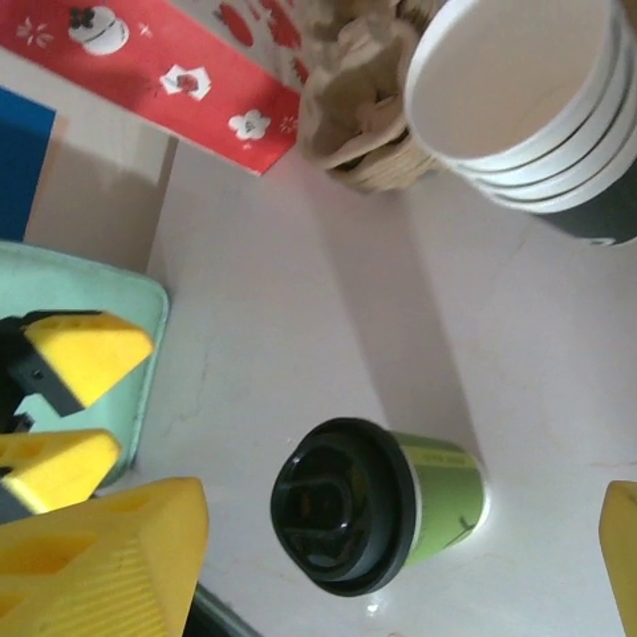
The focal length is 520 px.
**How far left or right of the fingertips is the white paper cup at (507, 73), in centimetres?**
right: 4cm

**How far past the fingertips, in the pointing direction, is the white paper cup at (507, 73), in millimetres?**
149mm

